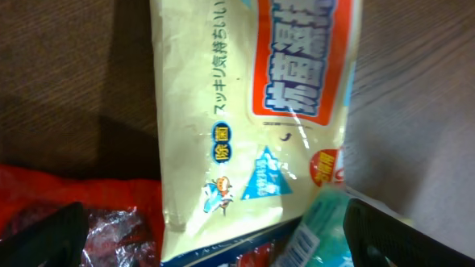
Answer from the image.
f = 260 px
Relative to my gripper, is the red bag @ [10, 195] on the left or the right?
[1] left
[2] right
1
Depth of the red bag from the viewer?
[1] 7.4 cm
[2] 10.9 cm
2
